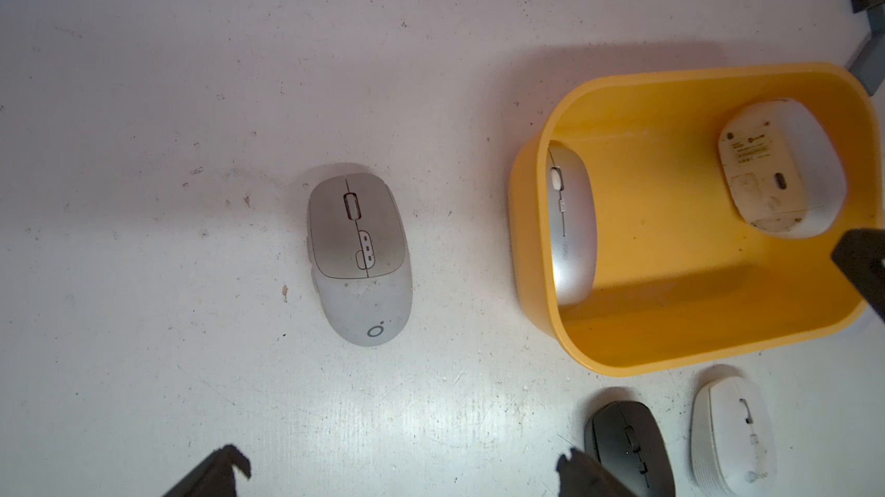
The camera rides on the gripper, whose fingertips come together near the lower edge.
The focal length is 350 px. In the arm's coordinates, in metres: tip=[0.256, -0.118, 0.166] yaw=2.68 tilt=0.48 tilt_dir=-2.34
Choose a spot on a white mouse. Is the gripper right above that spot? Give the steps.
White mouse: pixel (778, 167)
Going straight down, the gripper lands at: (362, 347)
Offset right in the image ~ 0.289 m
Offset up in the image ~ 0.118 m
Image right, in the arm's axes = (cos(yaw), sin(yaw)) = (cos(2.68), sin(2.68)) = (-0.895, 0.445)
Image up, in the arm's axes = (-sin(yaw), cos(yaw)) = (-0.445, -0.895)
Move = offset right * image right + offset up * image up = 0.289 * (-0.895, 0.445) + 0.118 * (-0.445, -0.895) = (-0.311, 0.023) m
Target = tip + move = (0.256, -0.118) + (-0.311, 0.023) = (-0.055, -0.095) m
Length of the move = sqrt((-0.311)**2 + 0.023**2) = 0.312 m
Lined up (within 0.02 m)? 0.312 >= 0.02, so no
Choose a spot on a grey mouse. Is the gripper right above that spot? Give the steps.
Grey mouse: pixel (358, 259)
Going straight down, the gripper lands at: (362, 347)
Offset right in the image ~ -0.004 m
Offset up in the image ~ 0.058 m
Image right, in the arm's axes = (cos(yaw), sin(yaw)) = (cos(2.68), sin(2.68)) = (-0.895, 0.445)
Image up, in the arm's axes = (-sin(yaw), cos(yaw)) = (-0.445, -0.895)
Move = offset right * image right + offset up * image up = -0.004 * (-0.895, 0.445) + 0.058 * (-0.445, -0.895) = (-0.022, -0.054) m
Target = tip + move = (0.256, -0.118) + (-0.022, -0.054) = (0.234, -0.172) m
Length of the move = sqrt((-0.022)**2 + (-0.054)**2) = 0.058 m
Lined up (within 0.02 m)? 0.058 >= 0.02, so no
